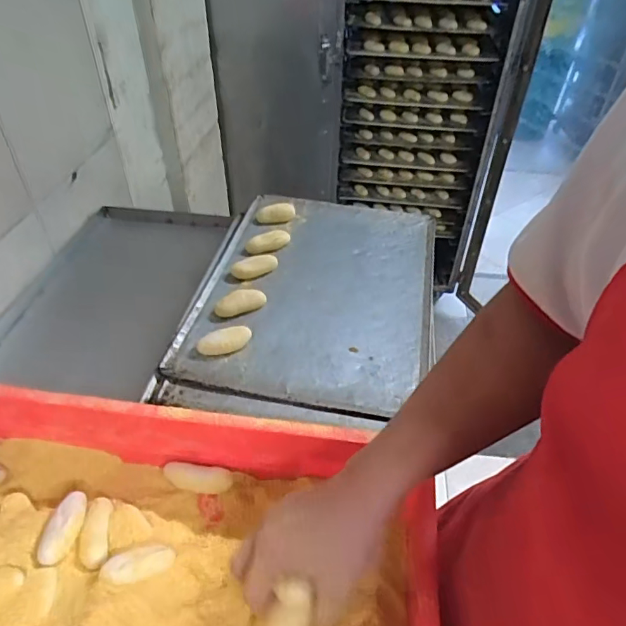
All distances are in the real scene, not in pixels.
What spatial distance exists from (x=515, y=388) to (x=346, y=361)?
0.936ft

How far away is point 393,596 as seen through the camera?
1.435 ft

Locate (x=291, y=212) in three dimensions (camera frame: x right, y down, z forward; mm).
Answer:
(-39, -183, 889)

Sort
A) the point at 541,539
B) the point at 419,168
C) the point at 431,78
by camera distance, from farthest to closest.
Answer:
the point at 419,168 > the point at 431,78 > the point at 541,539

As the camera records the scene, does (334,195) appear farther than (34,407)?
Yes

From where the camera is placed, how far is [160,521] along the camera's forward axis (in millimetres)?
514

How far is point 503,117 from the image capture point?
1.584 m

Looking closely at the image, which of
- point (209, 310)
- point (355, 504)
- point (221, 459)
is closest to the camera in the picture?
point (355, 504)

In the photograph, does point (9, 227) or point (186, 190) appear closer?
point (9, 227)

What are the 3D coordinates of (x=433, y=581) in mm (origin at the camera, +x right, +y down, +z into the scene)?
(98, 218, 396)

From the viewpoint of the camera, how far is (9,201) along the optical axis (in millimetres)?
756

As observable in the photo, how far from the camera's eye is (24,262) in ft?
2.662

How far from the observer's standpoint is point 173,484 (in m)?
0.555

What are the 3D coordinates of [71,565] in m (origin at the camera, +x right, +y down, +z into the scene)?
(-0.219, 0.229, 0.443)

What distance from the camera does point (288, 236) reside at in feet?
2.714

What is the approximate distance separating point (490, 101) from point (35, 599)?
176.4 centimetres

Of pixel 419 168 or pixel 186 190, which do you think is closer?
pixel 186 190

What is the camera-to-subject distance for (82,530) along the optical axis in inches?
18.43

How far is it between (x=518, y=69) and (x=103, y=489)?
1592 millimetres

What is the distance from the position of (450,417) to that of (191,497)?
31.7 cm

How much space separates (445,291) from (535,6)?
1.068 m

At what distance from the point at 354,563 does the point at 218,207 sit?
1409 mm

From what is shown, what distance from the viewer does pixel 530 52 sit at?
1458mm
